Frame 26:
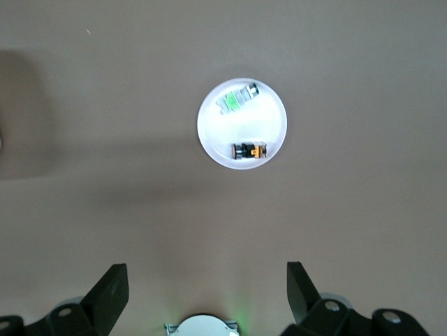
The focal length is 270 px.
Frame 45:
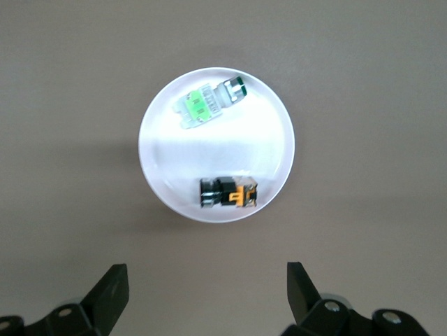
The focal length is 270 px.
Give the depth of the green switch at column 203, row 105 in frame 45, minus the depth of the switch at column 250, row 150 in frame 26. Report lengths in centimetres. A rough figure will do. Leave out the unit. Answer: -25
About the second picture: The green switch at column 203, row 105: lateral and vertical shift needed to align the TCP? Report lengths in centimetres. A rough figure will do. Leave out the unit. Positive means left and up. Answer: [1, 11]
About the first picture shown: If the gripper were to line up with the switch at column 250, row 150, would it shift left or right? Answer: right
